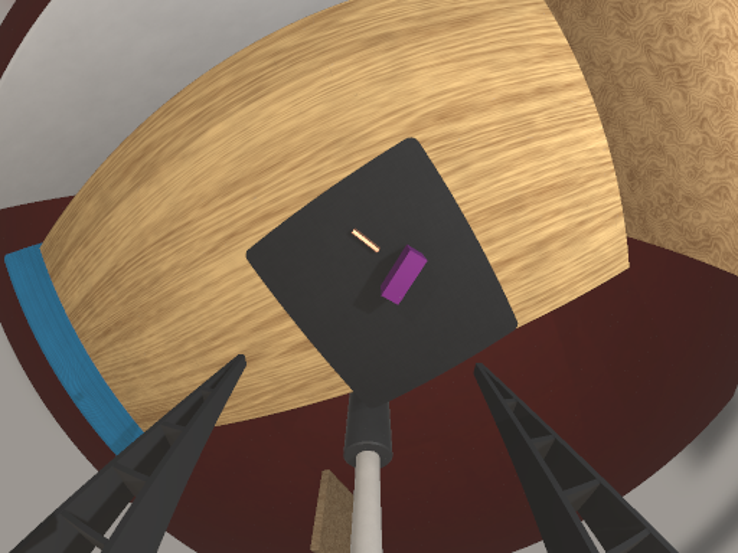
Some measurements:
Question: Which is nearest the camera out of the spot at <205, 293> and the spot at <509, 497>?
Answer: The nearer one is the spot at <205, 293>.

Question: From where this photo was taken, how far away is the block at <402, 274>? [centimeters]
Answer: 35.1 centimetres or so.

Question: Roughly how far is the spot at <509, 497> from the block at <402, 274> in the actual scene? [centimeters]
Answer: It's about 267.3 centimetres.

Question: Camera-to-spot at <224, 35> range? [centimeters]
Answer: 37.3 centimetres from the camera.

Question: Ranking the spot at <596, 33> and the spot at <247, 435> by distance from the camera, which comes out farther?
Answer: It would be the spot at <247, 435>.

